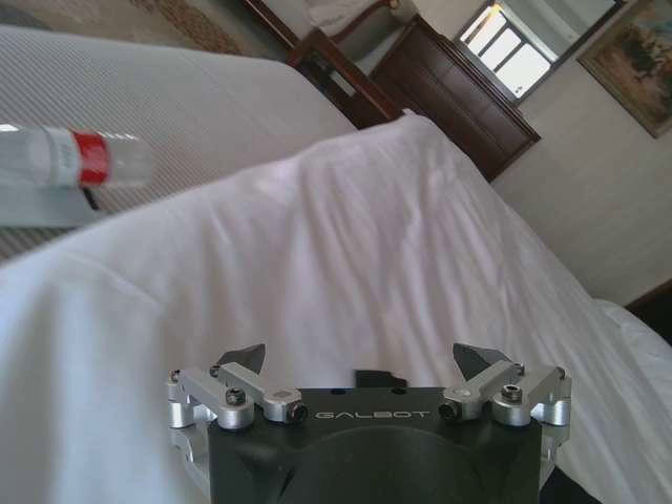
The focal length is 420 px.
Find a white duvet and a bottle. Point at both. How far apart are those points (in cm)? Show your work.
White duvet: pixel (364, 251), depth ~ 46.9 cm
Bottle: pixel (43, 156), depth ~ 41.9 cm
Difference across the image ~ 34.4 cm
Depth difference = 46.9 - 41.9 = 5.0 cm
Straight-line distance = sqrt(difference across the image**2 + depth difference**2) = sqrt(34.4**2 + 5.0**2) = 34.8 cm
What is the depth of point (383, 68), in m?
2.88
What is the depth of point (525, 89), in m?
3.03
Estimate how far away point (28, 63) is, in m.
0.58
